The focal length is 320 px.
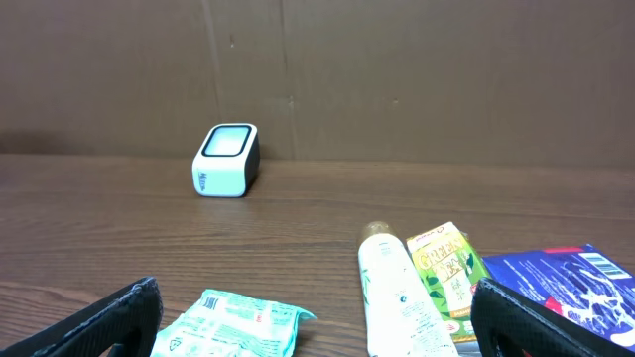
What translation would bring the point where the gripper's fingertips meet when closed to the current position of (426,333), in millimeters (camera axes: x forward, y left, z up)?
(139, -82, -80)

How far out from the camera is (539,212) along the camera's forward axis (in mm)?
445

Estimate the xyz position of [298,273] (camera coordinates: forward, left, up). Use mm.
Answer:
(364, 19, -109)

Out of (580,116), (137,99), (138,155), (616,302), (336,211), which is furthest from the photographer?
(138,155)

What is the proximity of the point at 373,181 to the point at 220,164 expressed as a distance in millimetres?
256

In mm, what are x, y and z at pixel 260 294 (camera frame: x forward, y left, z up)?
(339, 57, -124)

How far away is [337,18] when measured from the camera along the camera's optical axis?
0.530 meters

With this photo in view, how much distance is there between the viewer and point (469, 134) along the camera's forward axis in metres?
0.565

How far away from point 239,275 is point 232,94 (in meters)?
0.386

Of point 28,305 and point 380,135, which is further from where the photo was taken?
point 380,135

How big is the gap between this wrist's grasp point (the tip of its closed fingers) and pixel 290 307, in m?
0.201

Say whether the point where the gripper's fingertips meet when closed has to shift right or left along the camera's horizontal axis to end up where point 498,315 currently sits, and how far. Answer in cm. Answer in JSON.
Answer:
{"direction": "right", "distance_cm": 4.7}

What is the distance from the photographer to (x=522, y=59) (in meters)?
0.499

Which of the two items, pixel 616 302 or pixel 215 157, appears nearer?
pixel 616 302

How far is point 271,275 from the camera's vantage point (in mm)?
363

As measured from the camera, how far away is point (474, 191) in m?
0.508

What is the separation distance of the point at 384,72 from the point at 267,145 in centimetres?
26.8

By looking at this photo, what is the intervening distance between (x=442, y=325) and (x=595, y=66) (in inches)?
19.65

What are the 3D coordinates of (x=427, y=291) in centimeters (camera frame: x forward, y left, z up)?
(28.9, -10.1, -10.3)

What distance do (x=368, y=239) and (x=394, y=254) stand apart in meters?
0.039

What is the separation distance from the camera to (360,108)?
0.587 m

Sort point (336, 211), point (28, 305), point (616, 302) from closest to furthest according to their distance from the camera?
point (616, 302) < point (28, 305) < point (336, 211)

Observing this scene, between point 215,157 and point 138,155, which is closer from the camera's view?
point 215,157

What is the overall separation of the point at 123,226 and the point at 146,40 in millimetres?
372

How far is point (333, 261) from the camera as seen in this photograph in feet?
1.242

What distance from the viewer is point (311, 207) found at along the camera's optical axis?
491 mm

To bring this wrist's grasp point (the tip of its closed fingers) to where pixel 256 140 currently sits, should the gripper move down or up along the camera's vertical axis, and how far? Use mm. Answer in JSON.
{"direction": "up", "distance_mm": 99}
